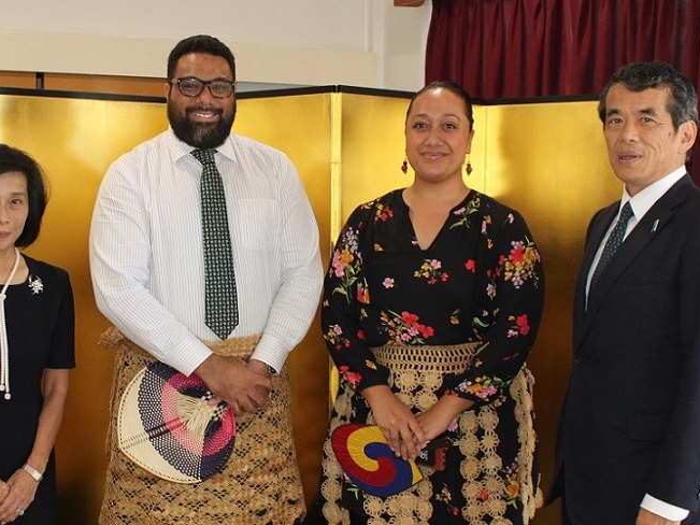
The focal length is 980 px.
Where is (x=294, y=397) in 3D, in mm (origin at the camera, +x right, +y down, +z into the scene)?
(-186, 448, 3245)

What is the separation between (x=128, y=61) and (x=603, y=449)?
3004 millimetres

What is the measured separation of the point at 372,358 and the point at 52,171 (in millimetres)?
1302

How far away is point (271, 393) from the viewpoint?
100 inches

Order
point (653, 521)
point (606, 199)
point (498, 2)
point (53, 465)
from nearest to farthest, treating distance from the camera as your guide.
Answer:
point (653, 521)
point (53, 465)
point (606, 199)
point (498, 2)

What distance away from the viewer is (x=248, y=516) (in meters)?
2.52

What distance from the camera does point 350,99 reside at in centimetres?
312

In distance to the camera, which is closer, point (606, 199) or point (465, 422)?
point (465, 422)

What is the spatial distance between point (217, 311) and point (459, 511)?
79 centimetres

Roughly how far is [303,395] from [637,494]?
1.48m

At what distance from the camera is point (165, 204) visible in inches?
98.2

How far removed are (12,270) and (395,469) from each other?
1041mm

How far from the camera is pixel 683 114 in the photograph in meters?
1.99

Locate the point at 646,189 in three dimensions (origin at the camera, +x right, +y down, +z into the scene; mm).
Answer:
(609, -149, 2010)

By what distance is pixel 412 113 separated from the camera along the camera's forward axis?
2540 millimetres

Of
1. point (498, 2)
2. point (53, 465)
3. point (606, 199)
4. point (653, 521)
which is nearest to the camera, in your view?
point (653, 521)

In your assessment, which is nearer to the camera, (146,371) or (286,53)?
(146,371)

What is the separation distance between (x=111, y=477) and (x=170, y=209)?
718mm

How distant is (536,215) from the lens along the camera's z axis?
3.27 meters

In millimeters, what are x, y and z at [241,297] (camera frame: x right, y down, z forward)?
(-279, 90, 2512)

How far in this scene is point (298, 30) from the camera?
469 cm

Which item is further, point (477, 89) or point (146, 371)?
point (477, 89)

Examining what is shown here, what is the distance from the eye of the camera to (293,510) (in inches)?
103
